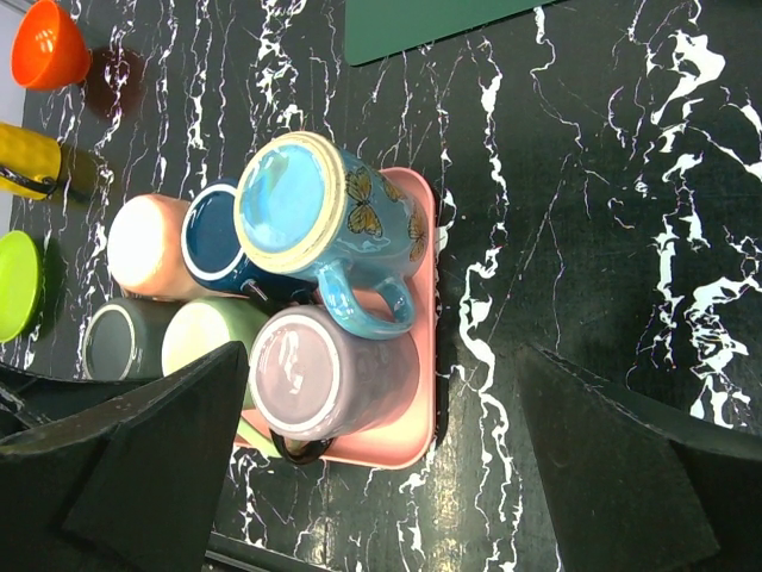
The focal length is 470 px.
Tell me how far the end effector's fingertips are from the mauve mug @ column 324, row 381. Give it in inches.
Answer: Roughly 5.1 in.
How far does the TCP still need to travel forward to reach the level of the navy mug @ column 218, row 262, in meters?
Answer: 0.146 m forward.
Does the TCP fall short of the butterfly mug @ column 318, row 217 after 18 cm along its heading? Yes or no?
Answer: No
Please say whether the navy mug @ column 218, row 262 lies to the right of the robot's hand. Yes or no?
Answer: No
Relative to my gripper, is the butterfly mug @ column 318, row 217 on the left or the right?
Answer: Left.
